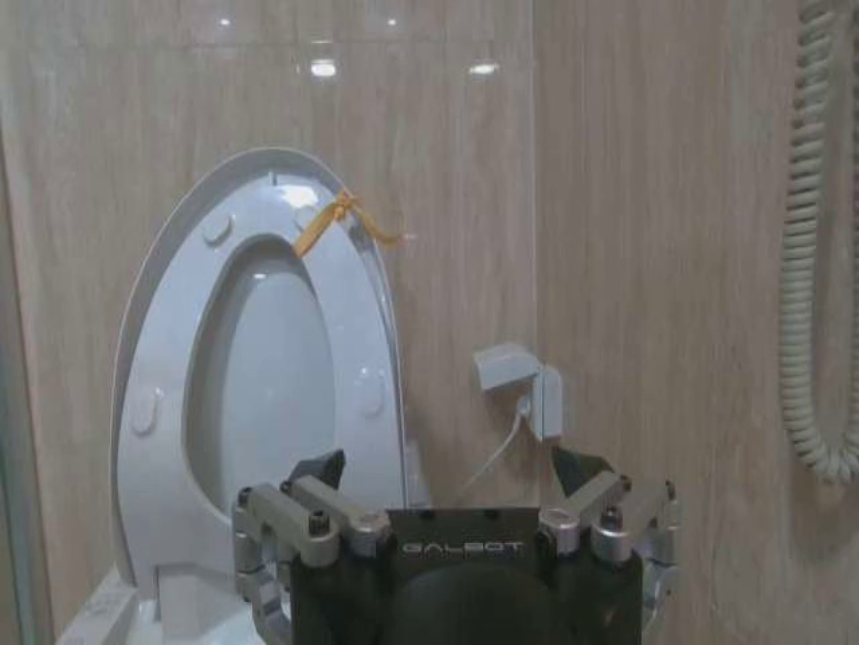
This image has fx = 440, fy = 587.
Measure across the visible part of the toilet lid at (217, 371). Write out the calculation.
Actual span ≈ 36.2 cm
Edge pixels: (115, 377), (398, 363)
Span in the image = √((398 − 115)² + (377 − 363)²) = 283 px
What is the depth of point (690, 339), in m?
0.444
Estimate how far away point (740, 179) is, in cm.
37.5
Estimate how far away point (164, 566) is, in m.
0.585
